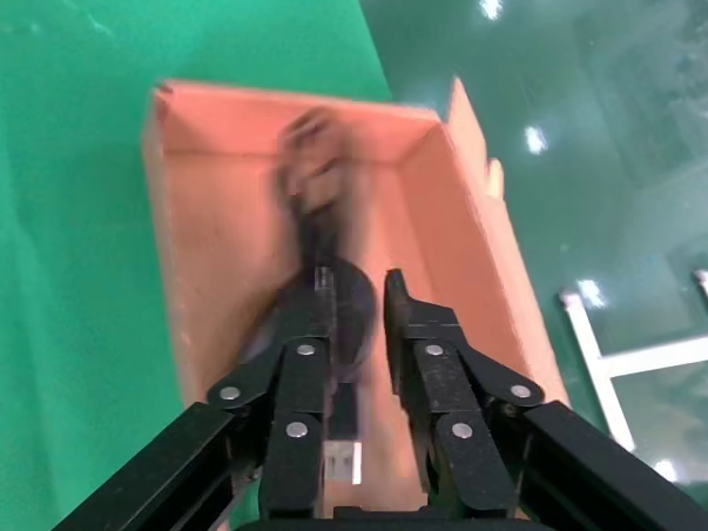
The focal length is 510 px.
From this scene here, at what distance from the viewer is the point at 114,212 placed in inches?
10.50

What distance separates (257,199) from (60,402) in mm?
147

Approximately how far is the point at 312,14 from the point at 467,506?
1.339 ft

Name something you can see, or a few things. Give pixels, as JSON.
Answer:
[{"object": "blurred mouse", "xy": [344, 307]}]

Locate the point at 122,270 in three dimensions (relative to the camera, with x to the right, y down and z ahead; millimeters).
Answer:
(-120, 3, 258)

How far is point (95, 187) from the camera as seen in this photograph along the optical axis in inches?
10.49

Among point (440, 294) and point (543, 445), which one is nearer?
point (543, 445)

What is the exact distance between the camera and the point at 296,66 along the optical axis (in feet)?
1.230

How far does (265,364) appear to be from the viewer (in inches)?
4.31

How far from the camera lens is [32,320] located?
0.751ft

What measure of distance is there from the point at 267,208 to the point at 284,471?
0.232m

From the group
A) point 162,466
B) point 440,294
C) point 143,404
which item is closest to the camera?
point 162,466

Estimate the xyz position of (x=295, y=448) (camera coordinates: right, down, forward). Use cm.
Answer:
(-1.0, 3.1, 8.5)

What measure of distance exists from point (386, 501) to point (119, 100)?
27.3 centimetres

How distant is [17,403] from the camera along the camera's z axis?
8.43 inches

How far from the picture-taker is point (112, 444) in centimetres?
22.7

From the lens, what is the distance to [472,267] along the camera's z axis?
32.9 cm

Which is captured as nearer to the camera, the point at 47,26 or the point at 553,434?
the point at 553,434
